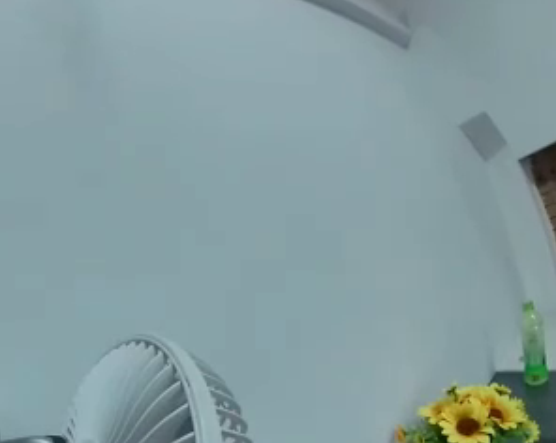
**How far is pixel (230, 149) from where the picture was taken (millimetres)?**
540 millimetres.

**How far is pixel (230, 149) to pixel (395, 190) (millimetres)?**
490 millimetres.

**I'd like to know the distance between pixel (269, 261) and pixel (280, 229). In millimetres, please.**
69 millimetres.

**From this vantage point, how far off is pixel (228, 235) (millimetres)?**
451 millimetres.

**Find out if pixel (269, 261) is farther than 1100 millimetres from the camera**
No.

